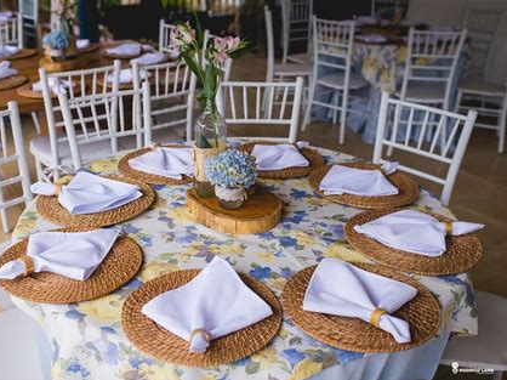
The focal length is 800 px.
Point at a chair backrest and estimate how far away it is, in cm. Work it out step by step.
Position in the image: (79, 90)
Endpoints: (44, 175), (115, 60)
Size in pixels = √((115 - 44)² + (175 - 60)²) = 135 px
Actual size ≈ 51.4 cm
Distance = focal length · actual size / size in pixels = 800 · 51.4 / 135 = 304.6 cm
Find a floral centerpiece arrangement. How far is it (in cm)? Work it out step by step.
Position in the image: (209, 84)
Endpoints: (197, 20), (208, 196)
Size in pixels = √((208 - 197)² + (196 - 20)²) = 176 px
Actual size ≈ 41.9 cm
Distance = focal length · actual size / size in pixels = 800 · 41.9 / 176 = 190.5 cm
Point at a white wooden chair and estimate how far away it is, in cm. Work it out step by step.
Position in the image: (480, 74)
Endpoints: (478, 10), (499, 152)
Size in pixels = √((499 - 478)² + (152 - 10)²) = 144 px
Actual size ≈ 85.9 cm
Distance = focal length · actual size / size in pixels = 800 · 85.9 / 144 = 477.2 cm
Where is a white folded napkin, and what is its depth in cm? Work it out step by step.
Position in the image: (208, 306)
Endpoints: (142, 312), (258, 296)
Size in pixels = √((258 - 142)² + (312 - 296)²) = 117 px
Actual size ≈ 23.9 cm
Distance = focal length · actual size / size in pixels = 800 · 23.9 / 117 = 163.4 cm
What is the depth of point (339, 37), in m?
4.161
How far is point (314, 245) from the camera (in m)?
1.863
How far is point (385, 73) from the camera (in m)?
4.023
